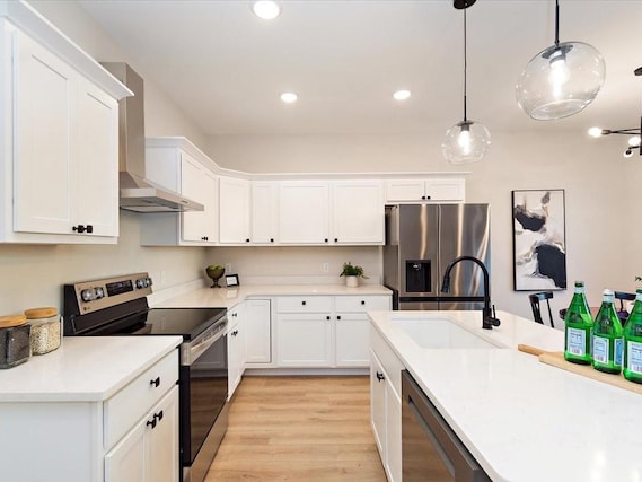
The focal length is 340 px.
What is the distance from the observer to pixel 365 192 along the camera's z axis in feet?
12.8

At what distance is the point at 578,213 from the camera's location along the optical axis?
433 cm

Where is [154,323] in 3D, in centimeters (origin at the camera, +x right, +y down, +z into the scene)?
(-105, 52, 208)

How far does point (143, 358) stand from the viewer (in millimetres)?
1400

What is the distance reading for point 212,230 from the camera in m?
3.32

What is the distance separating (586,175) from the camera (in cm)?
434

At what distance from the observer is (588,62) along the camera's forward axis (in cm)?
142

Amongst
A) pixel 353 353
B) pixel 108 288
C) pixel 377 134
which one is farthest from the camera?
pixel 377 134

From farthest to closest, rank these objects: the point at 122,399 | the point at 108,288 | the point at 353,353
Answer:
the point at 353,353 > the point at 108,288 > the point at 122,399

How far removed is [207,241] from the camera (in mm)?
3177

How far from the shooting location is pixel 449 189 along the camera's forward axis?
3910mm

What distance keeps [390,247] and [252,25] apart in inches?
98.7

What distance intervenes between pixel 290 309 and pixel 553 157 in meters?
3.77

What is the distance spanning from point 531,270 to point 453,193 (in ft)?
4.83

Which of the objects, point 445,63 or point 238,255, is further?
point 238,255

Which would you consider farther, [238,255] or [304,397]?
[238,255]

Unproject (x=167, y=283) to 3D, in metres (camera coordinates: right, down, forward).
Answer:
(-1.41, 0.39, 3.06)

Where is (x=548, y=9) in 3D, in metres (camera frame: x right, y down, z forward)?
(1.38, -1.40, 2.10)

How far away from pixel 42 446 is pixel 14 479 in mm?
135

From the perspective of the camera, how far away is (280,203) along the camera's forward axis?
154 inches

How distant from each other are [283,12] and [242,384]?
3251 millimetres

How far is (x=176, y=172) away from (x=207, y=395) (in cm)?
166

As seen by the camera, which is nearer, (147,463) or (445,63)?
(147,463)
